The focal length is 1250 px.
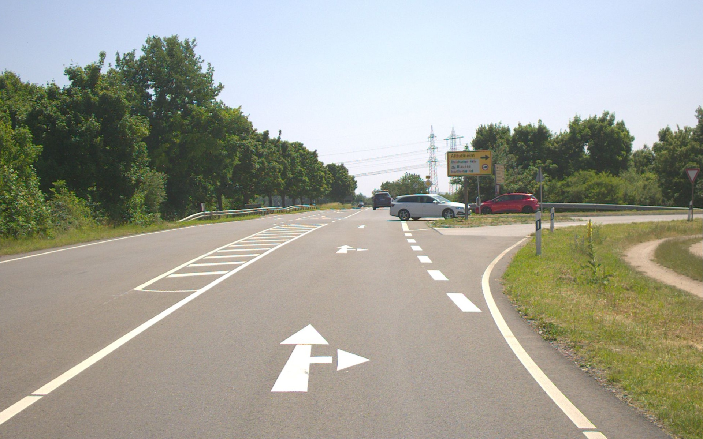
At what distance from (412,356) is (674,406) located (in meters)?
3.25

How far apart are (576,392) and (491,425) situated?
5.42ft

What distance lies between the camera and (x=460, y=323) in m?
14.7

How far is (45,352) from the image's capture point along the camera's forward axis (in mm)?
11731

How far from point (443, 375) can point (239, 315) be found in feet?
17.0

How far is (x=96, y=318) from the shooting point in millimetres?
14855

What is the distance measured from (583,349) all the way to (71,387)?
210 inches

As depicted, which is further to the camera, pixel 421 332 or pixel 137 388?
pixel 421 332

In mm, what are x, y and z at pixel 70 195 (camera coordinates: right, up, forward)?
(-12790, 891, 57679)

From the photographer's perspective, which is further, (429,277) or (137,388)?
(429,277)

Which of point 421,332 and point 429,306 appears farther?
point 429,306

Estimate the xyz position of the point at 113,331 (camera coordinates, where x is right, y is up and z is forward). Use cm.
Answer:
(-253, -125, 1348)

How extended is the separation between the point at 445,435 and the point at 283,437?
1.03 m

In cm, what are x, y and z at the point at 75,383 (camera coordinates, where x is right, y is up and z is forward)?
(-217, -133, 997)

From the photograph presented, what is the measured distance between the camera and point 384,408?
8.97 metres

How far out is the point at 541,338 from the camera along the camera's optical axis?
527 inches

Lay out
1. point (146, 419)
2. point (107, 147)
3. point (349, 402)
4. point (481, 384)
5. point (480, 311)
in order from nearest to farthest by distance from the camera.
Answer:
point (146, 419)
point (349, 402)
point (481, 384)
point (480, 311)
point (107, 147)

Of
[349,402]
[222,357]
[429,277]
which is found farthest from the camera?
[429,277]

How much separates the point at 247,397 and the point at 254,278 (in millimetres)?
12812

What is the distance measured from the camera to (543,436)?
7.95 metres

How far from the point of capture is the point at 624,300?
18595 millimetres

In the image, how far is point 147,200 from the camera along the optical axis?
225 feet

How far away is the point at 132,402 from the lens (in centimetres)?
909
